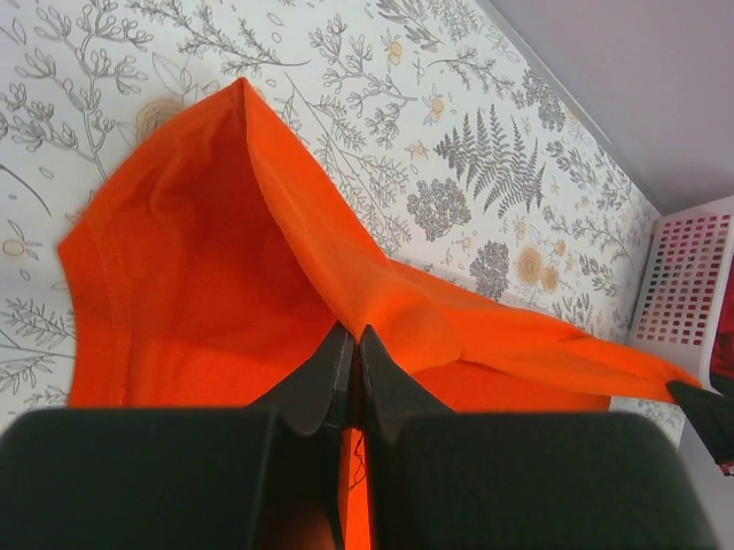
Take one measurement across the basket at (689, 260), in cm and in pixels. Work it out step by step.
Actual size ~ 10.0 cm
Opposite edges: (642, 281), (724, 293)
Apparent size = sqrt((724 - 642)**2 + (293 - 281)**2) = 83 px
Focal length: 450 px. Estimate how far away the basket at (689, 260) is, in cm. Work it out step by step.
Distance from the camera = focal length * actual size / apparent size = 450 * 10.0 / 83 = 54.2 cm
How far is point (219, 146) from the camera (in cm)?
26.2
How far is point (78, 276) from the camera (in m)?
0.239
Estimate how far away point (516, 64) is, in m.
0.431
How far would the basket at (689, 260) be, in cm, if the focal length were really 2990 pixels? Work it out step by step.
Distance from the camera = focal length * actual size / apparent size = 2990 * 10.0 / 83 = 360.2 cm
